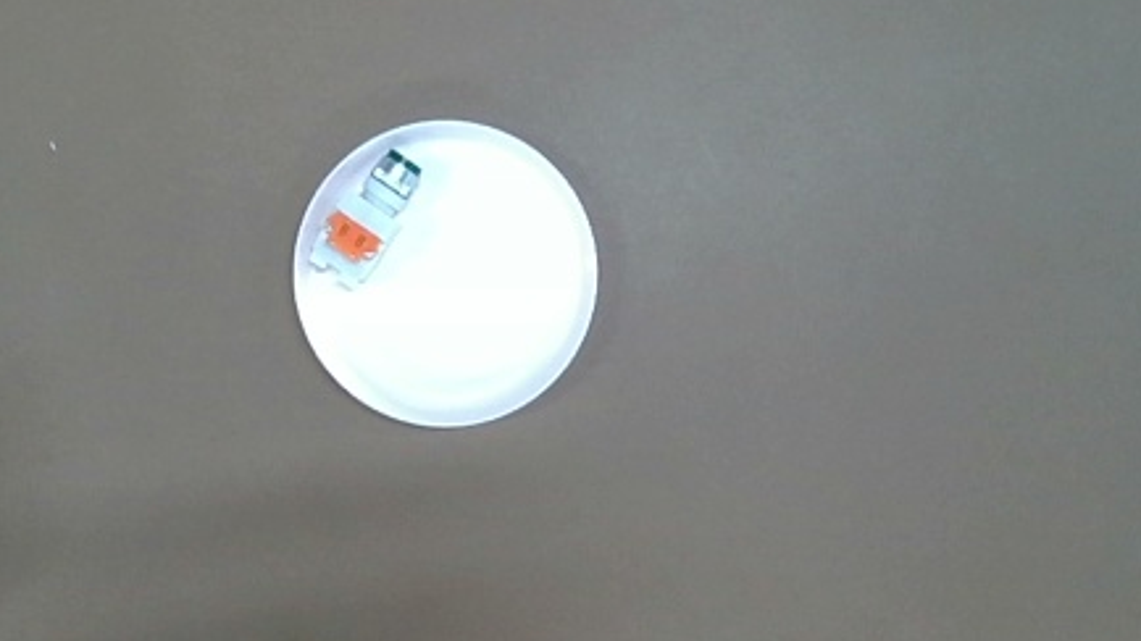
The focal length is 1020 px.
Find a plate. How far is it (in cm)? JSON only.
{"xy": [469, 316], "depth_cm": 63.1}
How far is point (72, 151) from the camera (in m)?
0.63
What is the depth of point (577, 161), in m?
0.62
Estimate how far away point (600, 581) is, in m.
0.65
